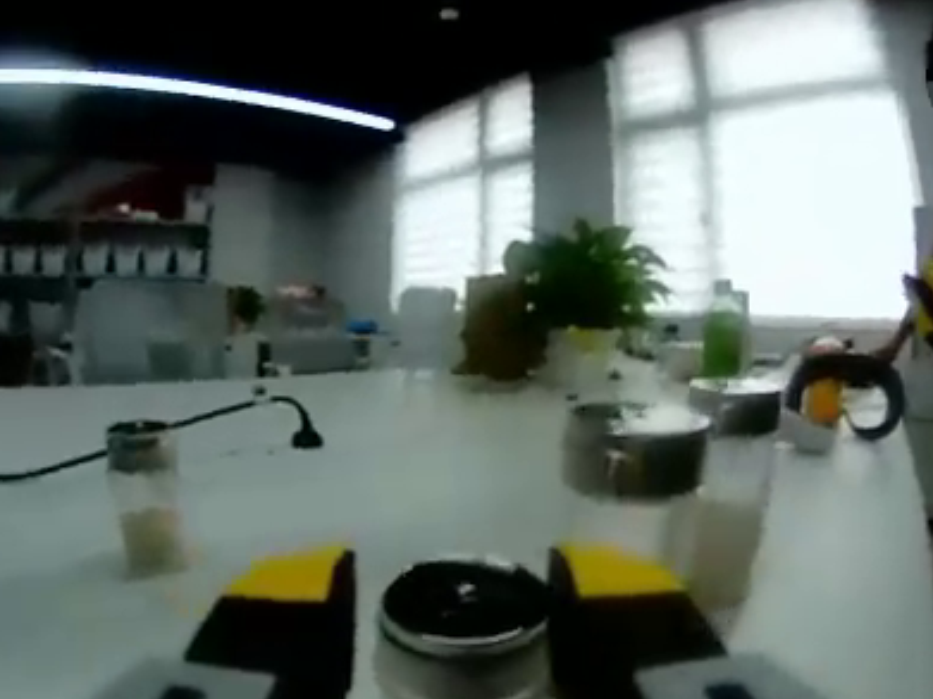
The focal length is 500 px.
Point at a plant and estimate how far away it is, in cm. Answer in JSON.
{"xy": [588, 277], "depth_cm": 98.5}
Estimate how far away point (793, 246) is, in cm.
199.8
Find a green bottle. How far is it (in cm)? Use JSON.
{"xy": [724, 330], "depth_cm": 62.8}
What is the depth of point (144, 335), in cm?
127.0
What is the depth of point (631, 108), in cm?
267.0
